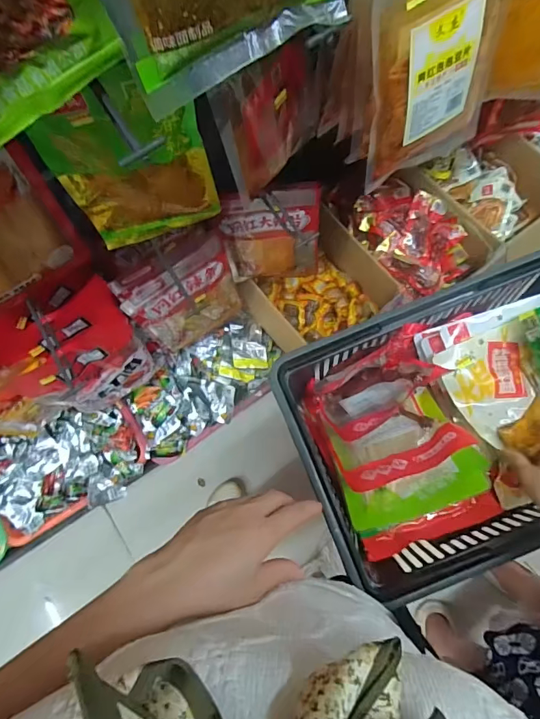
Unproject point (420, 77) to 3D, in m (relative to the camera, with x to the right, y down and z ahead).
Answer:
(0.160, -0.301, 0.460)

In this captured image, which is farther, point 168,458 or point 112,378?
point 168,458

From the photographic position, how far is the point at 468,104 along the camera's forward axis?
53.5cm

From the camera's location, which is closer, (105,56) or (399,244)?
(105,56)

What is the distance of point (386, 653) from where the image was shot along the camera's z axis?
17.6 centimetres

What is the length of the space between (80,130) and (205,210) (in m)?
0.191

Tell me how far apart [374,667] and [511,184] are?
3.936ft

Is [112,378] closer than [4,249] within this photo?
No

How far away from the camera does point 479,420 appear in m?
0.564

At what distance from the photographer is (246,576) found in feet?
0.996

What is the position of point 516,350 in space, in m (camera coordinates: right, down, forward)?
(0.330, -0.013, 0.579)

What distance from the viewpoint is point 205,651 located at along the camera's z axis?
0.196m

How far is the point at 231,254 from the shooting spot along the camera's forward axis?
0.839 m

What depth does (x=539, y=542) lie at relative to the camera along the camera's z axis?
1.623 feet

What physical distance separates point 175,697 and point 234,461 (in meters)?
1.230

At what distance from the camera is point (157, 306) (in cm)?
71.5

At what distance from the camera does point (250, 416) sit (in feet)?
4.570

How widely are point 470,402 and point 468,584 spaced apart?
0.757m

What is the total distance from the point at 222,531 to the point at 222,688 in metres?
0.142

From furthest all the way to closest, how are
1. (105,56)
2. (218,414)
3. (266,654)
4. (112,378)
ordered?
(218,414) → (112,378) → (105,56) → (266,654)

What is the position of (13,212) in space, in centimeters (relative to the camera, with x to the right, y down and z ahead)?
(-29.1, -16.6, 49.1)

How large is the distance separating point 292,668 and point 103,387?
656 mm

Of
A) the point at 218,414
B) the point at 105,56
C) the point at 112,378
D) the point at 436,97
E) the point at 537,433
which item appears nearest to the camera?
the point at 105,56
